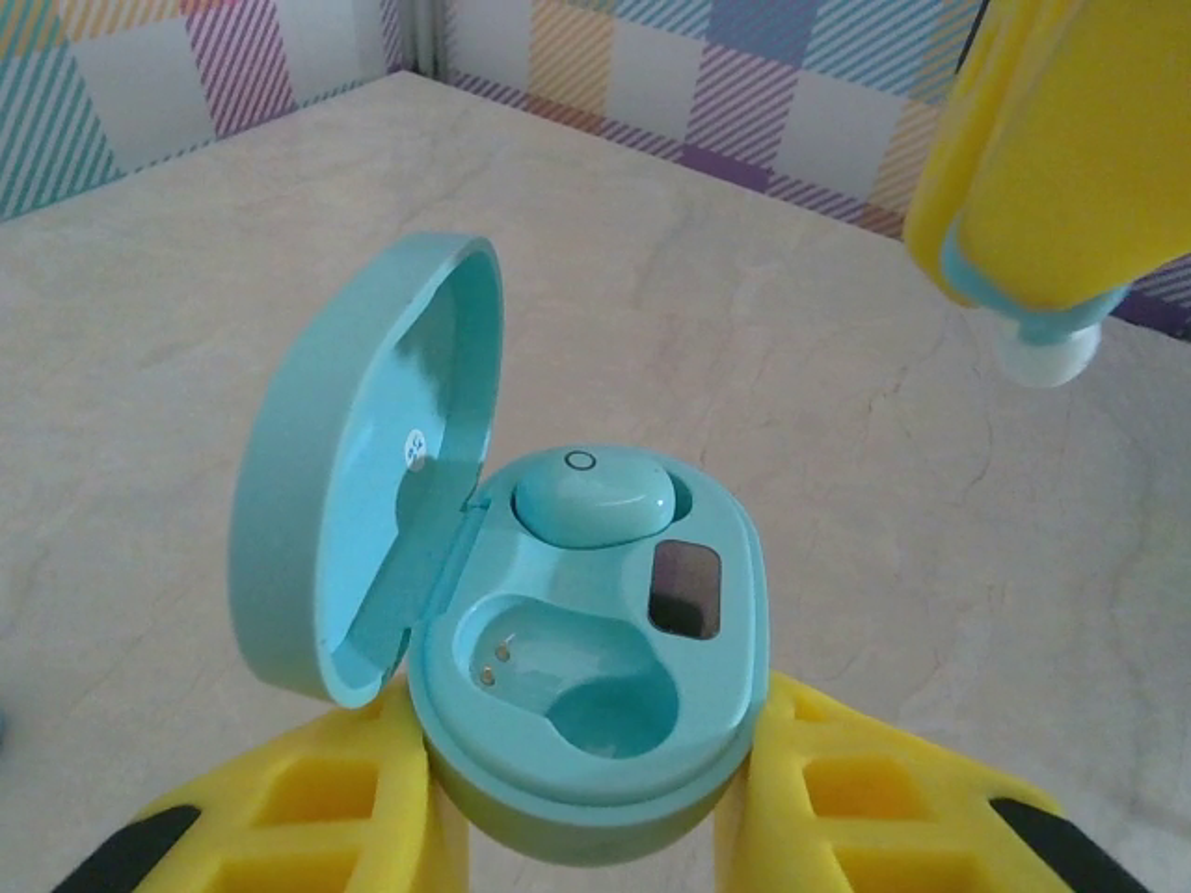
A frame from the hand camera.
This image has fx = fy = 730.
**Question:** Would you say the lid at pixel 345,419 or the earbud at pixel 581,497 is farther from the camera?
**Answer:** The earbud.

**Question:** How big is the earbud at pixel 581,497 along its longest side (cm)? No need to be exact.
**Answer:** 2 cm.

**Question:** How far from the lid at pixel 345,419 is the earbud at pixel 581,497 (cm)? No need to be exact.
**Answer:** 4 cm.

